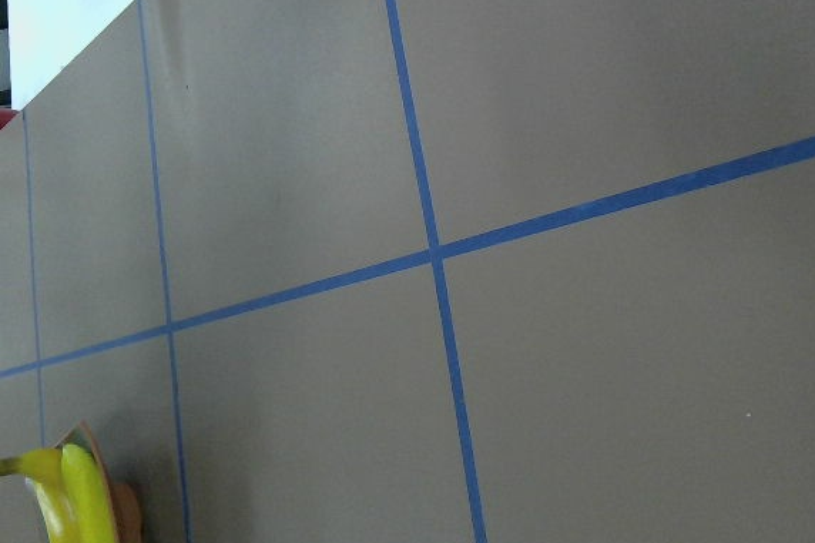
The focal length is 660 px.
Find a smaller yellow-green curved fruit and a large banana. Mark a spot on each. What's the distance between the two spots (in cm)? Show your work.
Smaller yellow-green curved fruit: at (83, 481), depth: about 71.6 cm
Large banana: at (39, 463), depth: about 72.9 cm
Offset across the image: about 5.9 cm
Depth offset = 72.9 - 71.6 = 1.3 cm
Straight-line distance = sqrt(offset across the image^2 + depth offset^2) = sqrt(5.9^2 + 1.3^2) = 6.0 cm
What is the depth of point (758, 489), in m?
0.335
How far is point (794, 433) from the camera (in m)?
0.326
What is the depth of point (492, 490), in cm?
44.1
